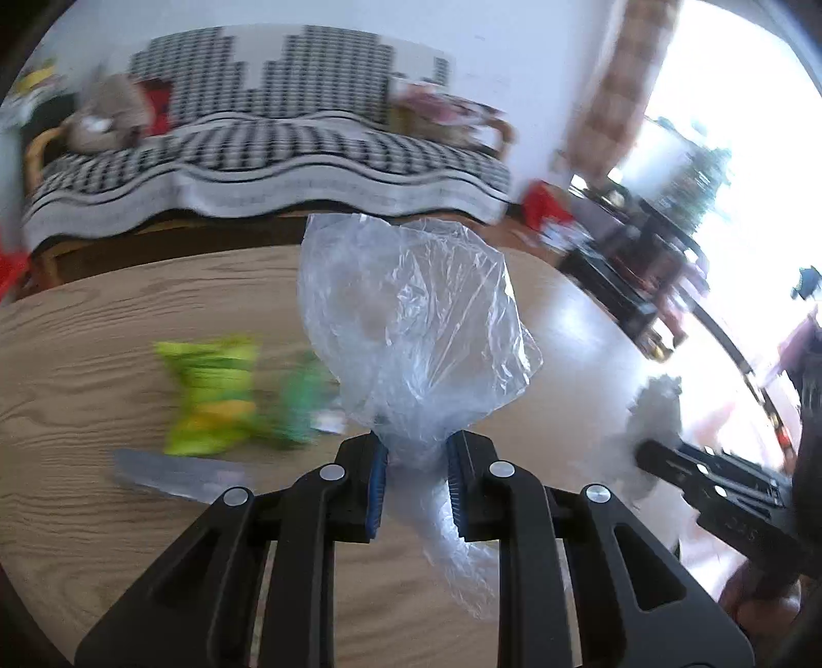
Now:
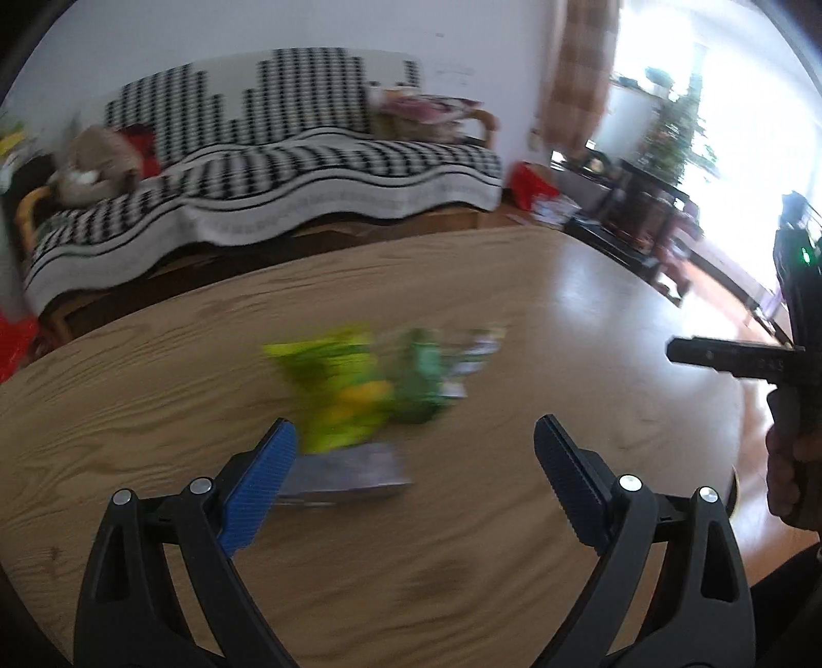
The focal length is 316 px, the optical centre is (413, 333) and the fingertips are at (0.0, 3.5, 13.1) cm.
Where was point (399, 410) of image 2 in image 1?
[260, 433]
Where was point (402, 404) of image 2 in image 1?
[262, 428]
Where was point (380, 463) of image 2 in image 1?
[226, 480]
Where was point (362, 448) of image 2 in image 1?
[213, 462]
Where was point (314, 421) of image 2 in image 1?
[174, 425]
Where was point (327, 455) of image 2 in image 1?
[180, 459]
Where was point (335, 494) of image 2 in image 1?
[180, 496]
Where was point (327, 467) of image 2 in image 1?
[175, 471]
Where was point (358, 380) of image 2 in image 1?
[219, 396]
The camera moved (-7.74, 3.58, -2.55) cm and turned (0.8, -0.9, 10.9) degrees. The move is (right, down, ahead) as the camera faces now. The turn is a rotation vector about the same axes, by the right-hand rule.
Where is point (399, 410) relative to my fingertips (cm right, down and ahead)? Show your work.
Match in image 1: (260, 433)
Lens distortion: too large to triangulate
Depth by eye ≈ 22.3 cm
Right of the camera ≈ -0.9 cm
Down from the camera ≈ 5.6 cm
Offset = (right, down, depth) - fingertips = (-0.9, 5.6, 22.3) - (0.0, 3.5, 13.1) = (-0.9, 2.1, 9.2) cm
If I closed now, would that point be between the fingertips? no
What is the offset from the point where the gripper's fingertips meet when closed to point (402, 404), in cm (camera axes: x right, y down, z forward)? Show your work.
Match in image 1: (262, 428)
Lens distortion: too large to triangulate
Depth by eye ≈ 21.9 cm
Right of the camera = (x - centre x) × depth / focal length = (402 - 413) × 21.9 / 316 = -0.8 cm
Down from the camera = (y - centre y) × depth / focal length = (404 - 333) × 21.9 / 316 = 4.9 cm
Offset = (right, down, depth) - fingertips = (-0.8, 4.9, 21.9) - (0.0, 3.5, 13.1) = (-0.8, 1.4, 8.8) cm
If I closed now, would that point be between the fingertips? no
